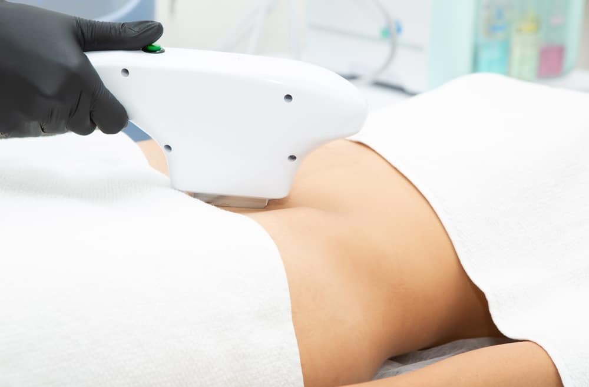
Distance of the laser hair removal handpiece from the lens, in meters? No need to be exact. 0.9 m
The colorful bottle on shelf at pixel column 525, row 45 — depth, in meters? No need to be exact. 1.8 m
